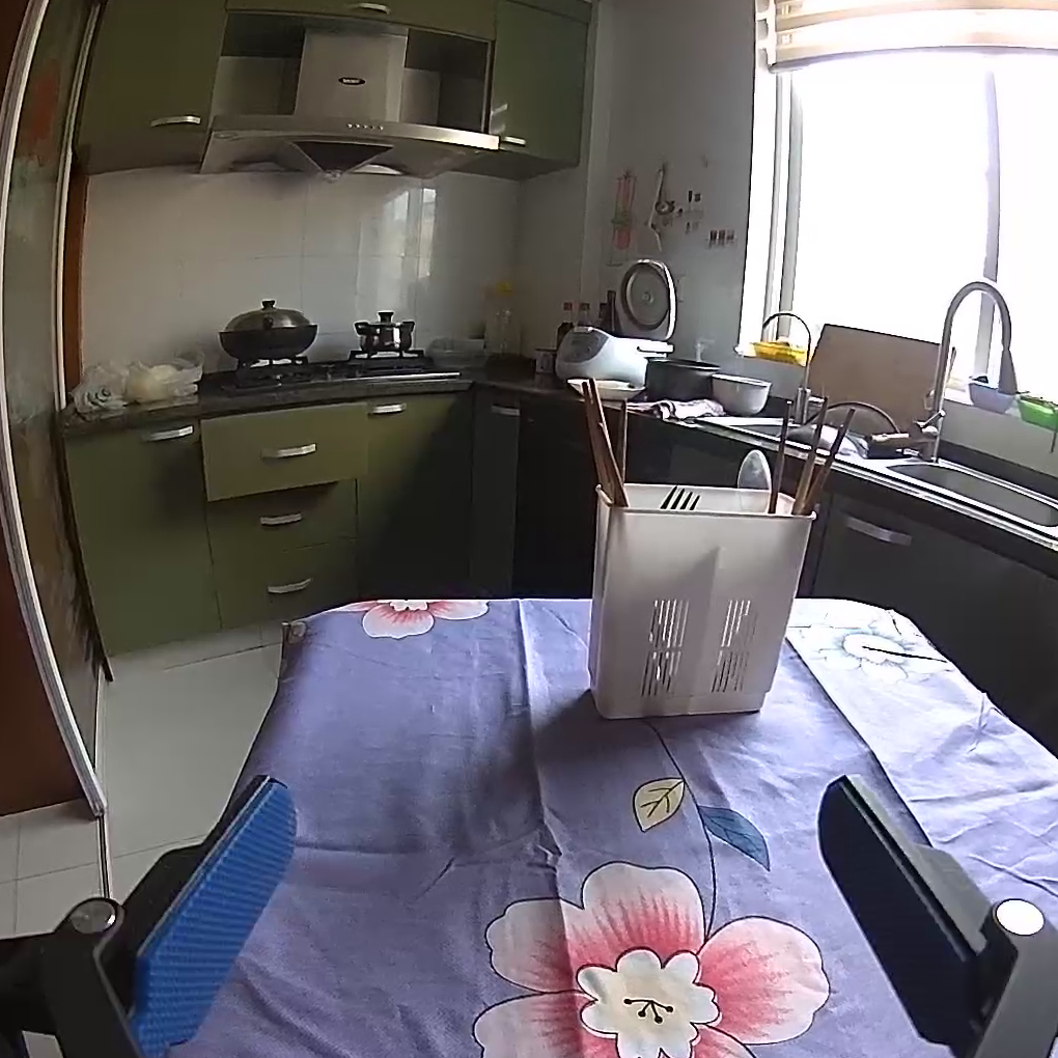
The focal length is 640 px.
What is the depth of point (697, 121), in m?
1.599
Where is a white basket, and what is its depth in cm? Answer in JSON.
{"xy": [691, 604], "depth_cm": 42.1}
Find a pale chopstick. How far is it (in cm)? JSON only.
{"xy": [777, 496], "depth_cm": 45.3}
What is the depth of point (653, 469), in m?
1.374
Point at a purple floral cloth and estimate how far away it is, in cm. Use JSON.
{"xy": [558, 1001], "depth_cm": 24.8}
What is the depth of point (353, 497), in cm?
185.9
